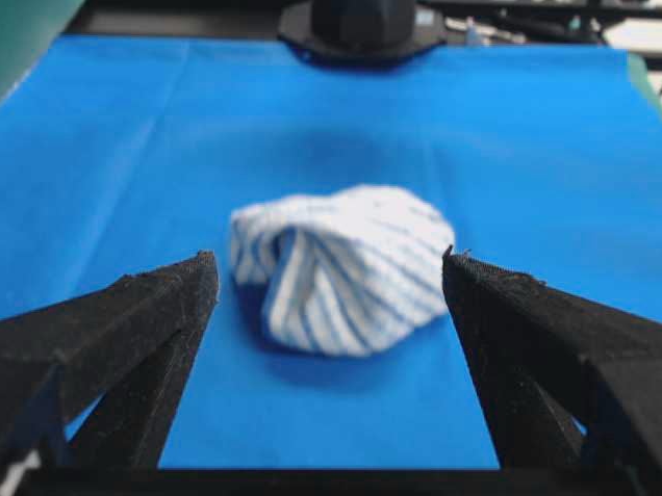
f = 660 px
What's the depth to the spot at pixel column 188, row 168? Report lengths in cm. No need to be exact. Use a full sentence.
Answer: The depth at the spot at pixel column 188, row 168 is 59 cm.
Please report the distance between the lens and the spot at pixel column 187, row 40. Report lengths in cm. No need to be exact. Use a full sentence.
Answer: Seen from the camera, the spot at pixel column 187, row 40 lies at a depth of 82 cm.
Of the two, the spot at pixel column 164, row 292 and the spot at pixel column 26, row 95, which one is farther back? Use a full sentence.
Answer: Between the spot at pixel column 164, row 292 and the spot at pixel column 26, row 95, the object deeper in the scene is the spot at pixel column 26, row 95.
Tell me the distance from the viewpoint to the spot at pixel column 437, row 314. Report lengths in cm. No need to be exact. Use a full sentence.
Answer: The spot at pixel column 437, row 314 has a depth from the camera of 45 cm.
